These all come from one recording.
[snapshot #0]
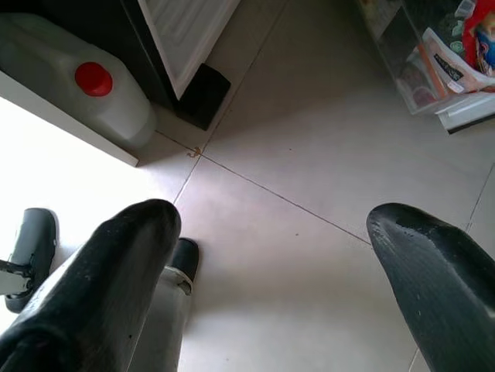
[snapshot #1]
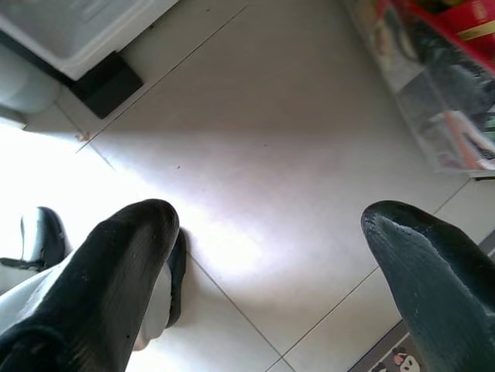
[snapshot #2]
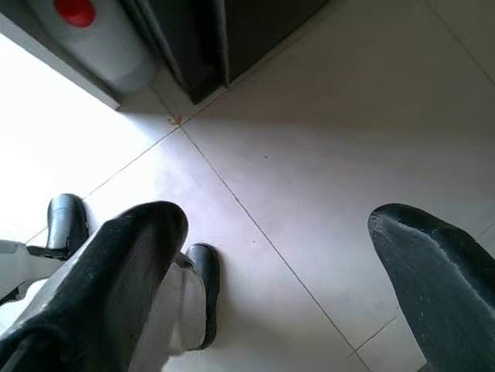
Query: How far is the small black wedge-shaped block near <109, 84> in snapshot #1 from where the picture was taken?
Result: 57.6 cm
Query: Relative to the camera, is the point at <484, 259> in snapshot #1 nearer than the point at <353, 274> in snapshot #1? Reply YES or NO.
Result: YES
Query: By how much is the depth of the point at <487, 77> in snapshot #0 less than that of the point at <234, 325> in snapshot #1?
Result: 18.5 cm
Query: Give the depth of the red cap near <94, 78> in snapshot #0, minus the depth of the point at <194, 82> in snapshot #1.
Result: -20.2 cm
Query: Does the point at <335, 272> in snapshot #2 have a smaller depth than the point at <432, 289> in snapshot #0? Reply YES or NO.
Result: NO
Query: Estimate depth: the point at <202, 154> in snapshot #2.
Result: 62.4 cm
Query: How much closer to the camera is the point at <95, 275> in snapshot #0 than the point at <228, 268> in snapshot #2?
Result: 56.2 cm
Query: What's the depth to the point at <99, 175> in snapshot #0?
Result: 61.3 cm
